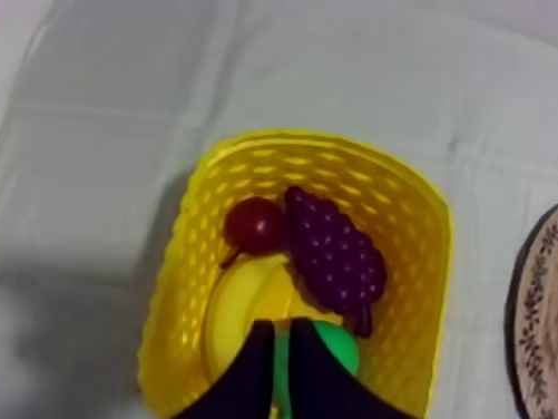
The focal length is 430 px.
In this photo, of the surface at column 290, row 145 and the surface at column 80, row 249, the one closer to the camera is the surface at column 290, row 145.
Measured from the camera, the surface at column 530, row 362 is 35cm away.
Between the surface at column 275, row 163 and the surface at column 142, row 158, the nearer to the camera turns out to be the surface at column 275, row 163.
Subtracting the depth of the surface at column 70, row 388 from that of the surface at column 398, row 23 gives 19cm.
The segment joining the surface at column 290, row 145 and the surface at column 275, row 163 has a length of 2cm.
